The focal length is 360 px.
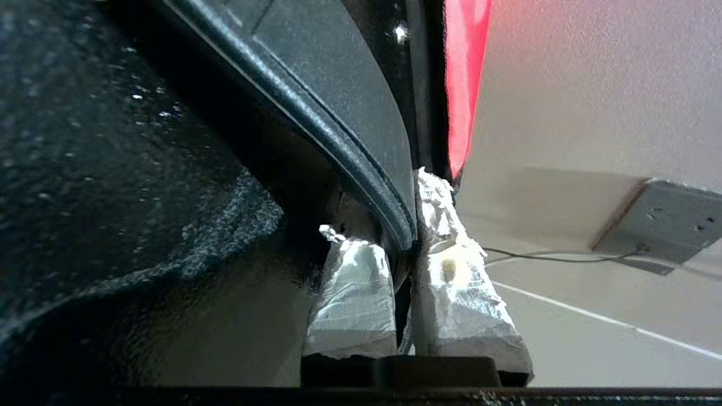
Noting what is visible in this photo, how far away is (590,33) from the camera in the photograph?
300 millimetres

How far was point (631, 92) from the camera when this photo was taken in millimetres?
321

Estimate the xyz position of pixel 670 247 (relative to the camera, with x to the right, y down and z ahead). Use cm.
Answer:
(37.1, 5.2, 43.1)

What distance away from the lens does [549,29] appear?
0.316 m

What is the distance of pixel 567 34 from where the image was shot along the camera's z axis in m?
0.311

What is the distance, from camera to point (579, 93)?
0.350 m

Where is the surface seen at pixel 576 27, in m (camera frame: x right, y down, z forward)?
(0.180, -0.148, 0.302)

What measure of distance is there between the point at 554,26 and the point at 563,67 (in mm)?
43

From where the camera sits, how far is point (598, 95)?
341 millimetres

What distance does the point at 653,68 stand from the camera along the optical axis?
0.296 metres

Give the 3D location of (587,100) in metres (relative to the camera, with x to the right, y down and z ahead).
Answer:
(0.220, -0.101, 0.352)

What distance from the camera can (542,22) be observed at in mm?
314

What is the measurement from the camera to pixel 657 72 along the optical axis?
0.974 feet
